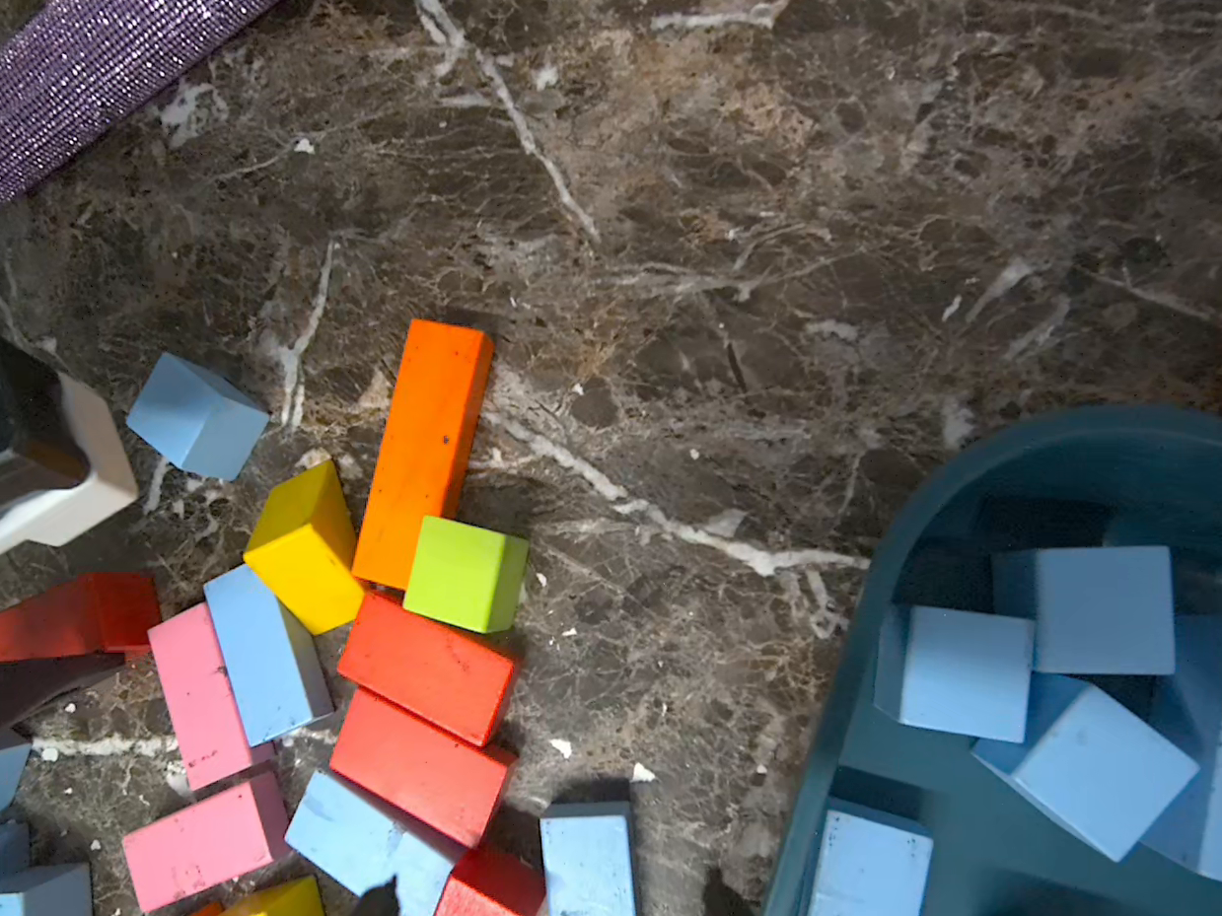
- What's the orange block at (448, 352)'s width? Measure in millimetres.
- 31 millimetres
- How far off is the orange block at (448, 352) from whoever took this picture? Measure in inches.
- 9.2 inches
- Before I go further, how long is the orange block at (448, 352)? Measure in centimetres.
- 8.8 centimetres
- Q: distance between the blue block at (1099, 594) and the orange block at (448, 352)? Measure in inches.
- 7.9 inches
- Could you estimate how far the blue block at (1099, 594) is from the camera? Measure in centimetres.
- 16.8 centimetres
